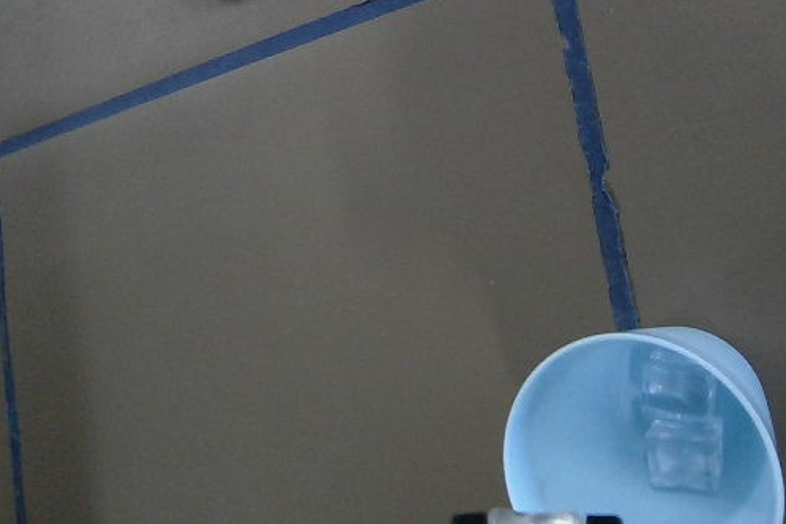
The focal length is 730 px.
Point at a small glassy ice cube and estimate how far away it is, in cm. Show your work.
Position in the image: (682, 447)
Edge pixels: (646, 454), (722, 454)
Size in the image = 722 - 646 = 76 px
Real size ≈ 2.6 cm
Distance = focal length * real size / size in the image = 730 * 2.6 / 76 = 25.0 cm
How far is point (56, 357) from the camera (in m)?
0.44
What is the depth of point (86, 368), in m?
0.42
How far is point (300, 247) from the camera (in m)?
0.36
